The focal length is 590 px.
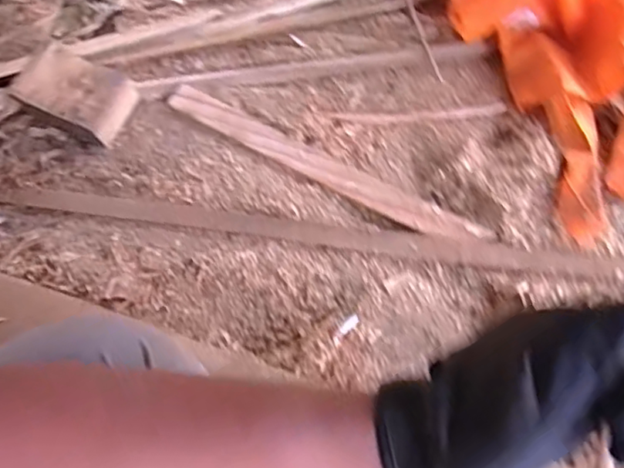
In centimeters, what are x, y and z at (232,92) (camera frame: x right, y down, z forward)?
(-10.3, -18.3, 76.3)

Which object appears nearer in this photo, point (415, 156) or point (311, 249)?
point (311, 249)

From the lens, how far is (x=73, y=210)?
0.686m

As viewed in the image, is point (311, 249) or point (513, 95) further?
point (513, 95)

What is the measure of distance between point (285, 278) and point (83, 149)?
0.304 meters

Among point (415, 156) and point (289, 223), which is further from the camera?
point (415, 156)

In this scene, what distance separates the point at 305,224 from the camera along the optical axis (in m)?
0.674

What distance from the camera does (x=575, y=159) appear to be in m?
0.691

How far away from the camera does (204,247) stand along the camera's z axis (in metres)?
0.657

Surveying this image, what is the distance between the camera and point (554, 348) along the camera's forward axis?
0.245 m

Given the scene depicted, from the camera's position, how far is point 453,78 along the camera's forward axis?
776 millimetres

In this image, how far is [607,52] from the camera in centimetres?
70.8

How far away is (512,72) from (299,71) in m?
0.276

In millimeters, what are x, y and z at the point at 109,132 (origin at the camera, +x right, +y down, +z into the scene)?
(-246, -123, 724)

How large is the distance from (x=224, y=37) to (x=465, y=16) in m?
0.321

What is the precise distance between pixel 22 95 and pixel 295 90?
32.8cm

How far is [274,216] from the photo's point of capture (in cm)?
67.7

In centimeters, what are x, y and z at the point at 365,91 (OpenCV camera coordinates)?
(7.1, -18.7, 77.1)

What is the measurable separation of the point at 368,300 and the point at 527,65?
37.5cm

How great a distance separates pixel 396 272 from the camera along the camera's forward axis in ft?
2.122

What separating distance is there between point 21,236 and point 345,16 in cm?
49.7
